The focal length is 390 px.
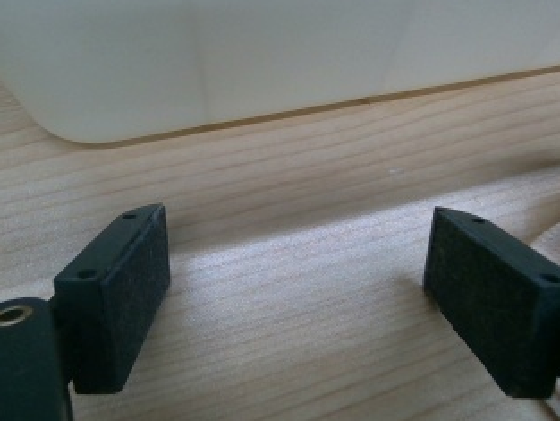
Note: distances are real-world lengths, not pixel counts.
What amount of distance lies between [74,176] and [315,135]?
7.9cm

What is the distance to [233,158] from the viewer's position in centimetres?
12.6

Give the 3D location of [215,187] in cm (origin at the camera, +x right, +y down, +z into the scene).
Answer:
(-2.0, -0.7, 12.0)

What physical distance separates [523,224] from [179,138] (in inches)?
4.37

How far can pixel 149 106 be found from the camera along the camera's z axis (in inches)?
4.35

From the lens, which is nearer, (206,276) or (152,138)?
(206,276)

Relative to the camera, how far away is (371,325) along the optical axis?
10.3 centimetres

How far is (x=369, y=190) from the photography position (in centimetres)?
12.3

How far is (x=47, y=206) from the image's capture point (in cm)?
11.3

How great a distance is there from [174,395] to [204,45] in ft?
0.284

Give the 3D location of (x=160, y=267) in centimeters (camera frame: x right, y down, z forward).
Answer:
(-2.7, 1.3, 8.6)

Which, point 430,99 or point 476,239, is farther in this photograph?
point 430,99

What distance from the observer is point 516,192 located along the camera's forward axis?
0.126 metres

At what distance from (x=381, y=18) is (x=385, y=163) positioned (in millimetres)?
44

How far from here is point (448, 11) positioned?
11.0 cm

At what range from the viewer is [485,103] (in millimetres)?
145

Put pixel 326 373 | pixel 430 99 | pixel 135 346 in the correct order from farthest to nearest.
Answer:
pixel 430 99 → pixel 326 373 → pixel 135 346

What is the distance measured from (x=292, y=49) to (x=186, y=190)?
51 mm

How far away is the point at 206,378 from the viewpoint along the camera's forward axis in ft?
0.308

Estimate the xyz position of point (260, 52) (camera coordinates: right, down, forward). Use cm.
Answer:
(-0.5, -4.3, 10.5)

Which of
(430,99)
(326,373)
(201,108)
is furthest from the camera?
(430,99)

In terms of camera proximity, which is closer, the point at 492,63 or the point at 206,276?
the point at 206,276

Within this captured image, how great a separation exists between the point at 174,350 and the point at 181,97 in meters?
0.070
